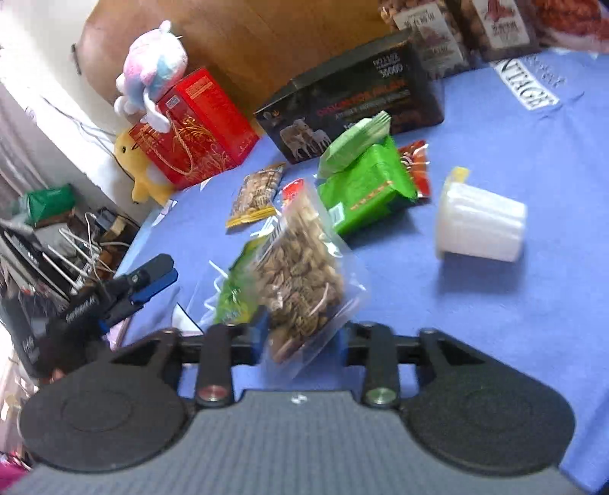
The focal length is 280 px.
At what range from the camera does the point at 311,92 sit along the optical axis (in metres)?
0.265

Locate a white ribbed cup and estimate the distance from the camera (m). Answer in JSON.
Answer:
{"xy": [481, 225], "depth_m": 0.115}

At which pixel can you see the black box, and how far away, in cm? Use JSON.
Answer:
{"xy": [354, 99], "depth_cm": 25.3}

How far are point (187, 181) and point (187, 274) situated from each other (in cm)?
33.5

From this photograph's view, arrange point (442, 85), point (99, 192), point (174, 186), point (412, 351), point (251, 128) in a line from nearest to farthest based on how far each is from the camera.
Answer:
point (412, 351) < point (442, 85) < point (251, 128) < point (174, 186) < point (99, 192)

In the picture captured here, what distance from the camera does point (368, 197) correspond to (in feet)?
0.609

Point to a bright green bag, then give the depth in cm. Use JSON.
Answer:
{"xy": [367, 187], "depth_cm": 19.1}

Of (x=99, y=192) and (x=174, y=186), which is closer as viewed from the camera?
(x=174, y=186)

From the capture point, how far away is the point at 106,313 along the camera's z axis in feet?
0.657

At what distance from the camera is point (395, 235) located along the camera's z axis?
18.6 centimetres

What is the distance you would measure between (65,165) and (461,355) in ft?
3.377

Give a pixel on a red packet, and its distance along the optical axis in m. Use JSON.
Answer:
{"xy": [416, 168], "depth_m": 0.206}

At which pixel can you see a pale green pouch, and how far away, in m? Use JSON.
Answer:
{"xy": [356, 142], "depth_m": 0.208}

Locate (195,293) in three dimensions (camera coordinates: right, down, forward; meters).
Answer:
(-0.113, 0.054, 0.295)

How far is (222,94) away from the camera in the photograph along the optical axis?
0.497m

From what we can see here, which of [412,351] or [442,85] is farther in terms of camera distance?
[442,85]

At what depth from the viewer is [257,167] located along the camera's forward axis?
433 millimetres

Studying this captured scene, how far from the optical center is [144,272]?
0.221 metres

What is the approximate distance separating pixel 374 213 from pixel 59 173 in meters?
1.031

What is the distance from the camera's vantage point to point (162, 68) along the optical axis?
0.393m

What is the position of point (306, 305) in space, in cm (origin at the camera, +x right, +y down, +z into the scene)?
(0.4, 2.9, 13.2)

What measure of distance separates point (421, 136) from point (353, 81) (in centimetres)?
8.3
